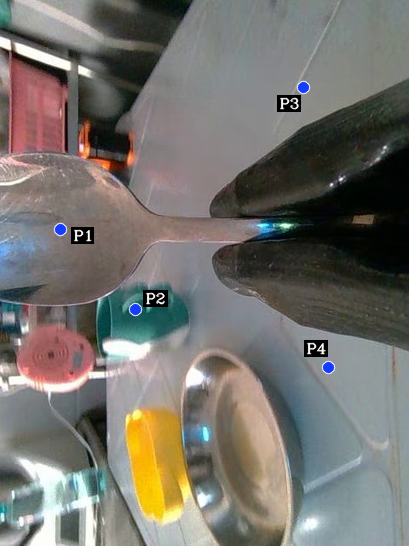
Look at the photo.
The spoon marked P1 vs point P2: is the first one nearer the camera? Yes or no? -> yes
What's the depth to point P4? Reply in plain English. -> Point P4 appears at a camera distance of 22 cm.
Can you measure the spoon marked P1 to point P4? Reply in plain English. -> The actual distance between the spoon marked P1 and point P4 is close to 19 cm.
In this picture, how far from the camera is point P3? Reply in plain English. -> From where the picture was taken, point P3 is about 25 cm away.
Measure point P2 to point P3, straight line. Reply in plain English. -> Straight-line distance, point P2 to point P3: 25 cm.
